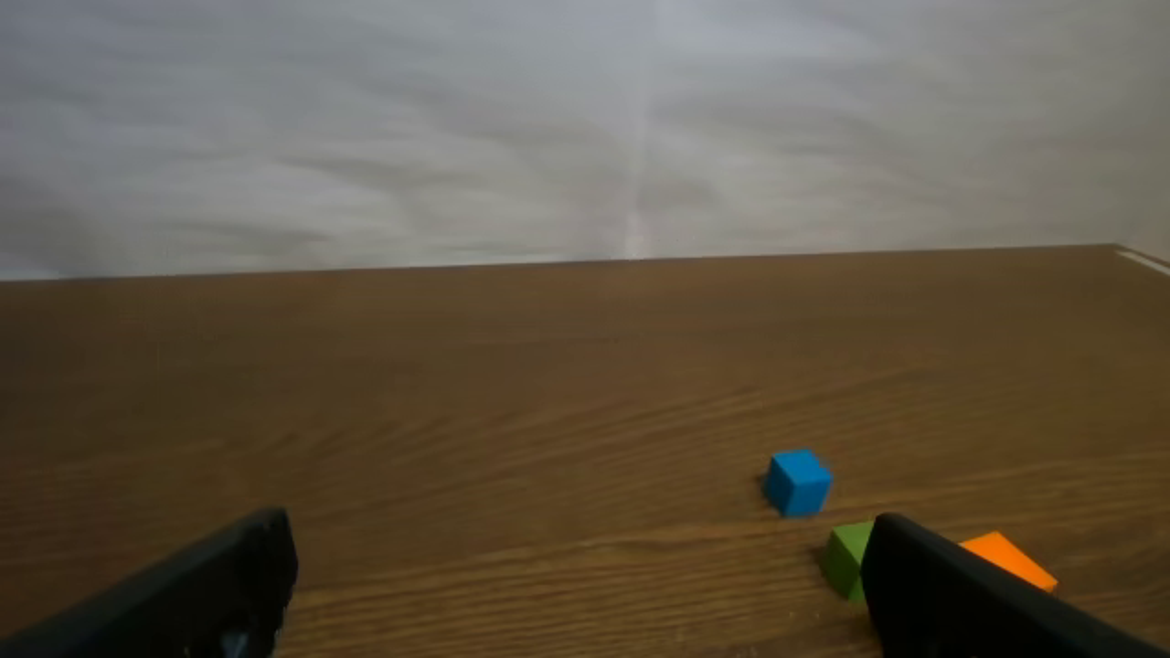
In camera-relative terms, what left/right, up/down and forward/back movement carries the blue cube at pixel (799,479) to the position of the green cube at pixel (845,552)? Report lengths in inches.
right by 0.2 inches, then down by 1.0 inches, then back by 1.8 inches
Is the blue cube at pixel (799,479) less than 3 inches wide from edge to edge? True or false?
true
